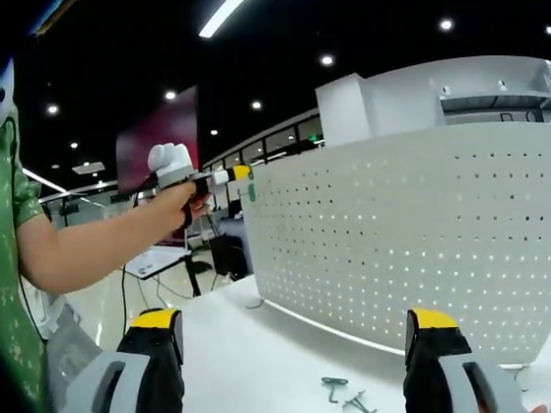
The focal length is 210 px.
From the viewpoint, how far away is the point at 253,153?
17.151 feet

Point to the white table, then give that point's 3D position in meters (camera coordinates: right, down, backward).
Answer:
(261, 367), at (-0.034, 0.298, -0.303)

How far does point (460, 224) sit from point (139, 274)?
2.917 feet

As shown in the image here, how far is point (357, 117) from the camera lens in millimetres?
2378

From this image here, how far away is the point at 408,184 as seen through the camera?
9.18 inches

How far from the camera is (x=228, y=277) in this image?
8.955ft

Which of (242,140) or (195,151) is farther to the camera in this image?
(242,140)

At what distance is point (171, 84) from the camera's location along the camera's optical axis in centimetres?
251.9

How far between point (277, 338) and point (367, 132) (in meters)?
2.56

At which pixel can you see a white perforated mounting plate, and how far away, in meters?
(420,239), 0.228 meters

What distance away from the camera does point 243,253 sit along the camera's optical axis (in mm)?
2682

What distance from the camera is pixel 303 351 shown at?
13.19 inches

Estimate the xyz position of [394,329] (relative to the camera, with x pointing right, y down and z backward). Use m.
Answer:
(0.199, 0.210, -0.265)

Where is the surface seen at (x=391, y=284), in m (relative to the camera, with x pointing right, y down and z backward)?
(0.177, 0.120, -0.268)

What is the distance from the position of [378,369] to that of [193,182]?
1.488ft

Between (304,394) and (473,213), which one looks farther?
(304,394)

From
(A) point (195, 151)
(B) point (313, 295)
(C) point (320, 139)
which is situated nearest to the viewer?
(B) point (313, 295)

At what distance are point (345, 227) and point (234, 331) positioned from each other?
36.1cm

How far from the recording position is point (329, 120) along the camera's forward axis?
270.0 cm
